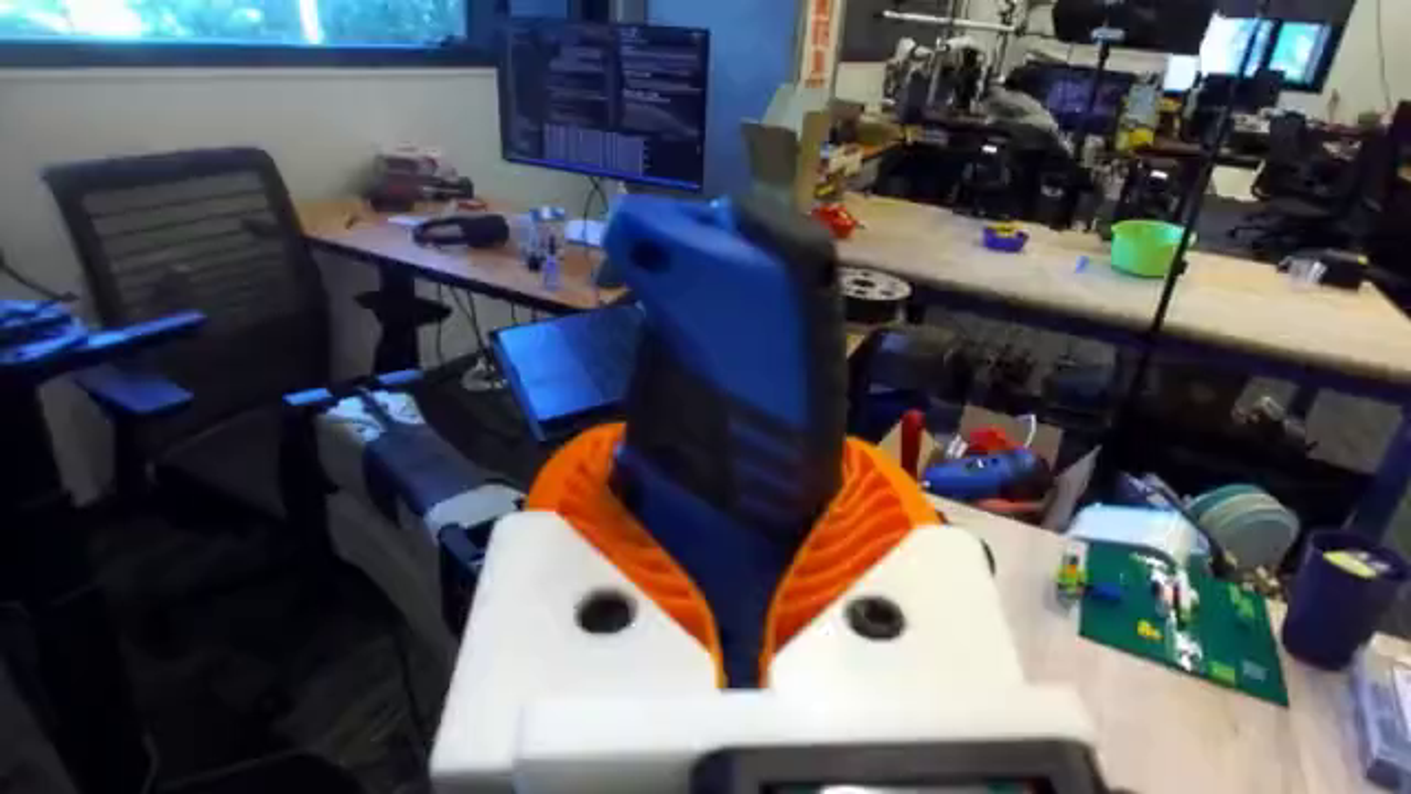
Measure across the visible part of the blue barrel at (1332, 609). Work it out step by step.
Physical size ≈ 12.5 cm
Opposite edges: (1307, 660), (1368, 538)
Apparent size = √((1368 − 1307)² + (660 − 538)²) = 136 px
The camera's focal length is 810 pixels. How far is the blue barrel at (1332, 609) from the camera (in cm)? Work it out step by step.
Depth = focal length × physical size ÷ apparent size = 810 × 12.5 ÷ 136 = 74.4 cm
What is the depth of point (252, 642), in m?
1.77
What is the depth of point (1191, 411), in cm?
231.5
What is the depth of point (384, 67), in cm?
243.9
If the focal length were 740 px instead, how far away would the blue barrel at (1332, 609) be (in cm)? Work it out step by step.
Depth = focal length × physical size ÷ apparent size = 740 × 12.5 ÷ 136 = 68.0 cm
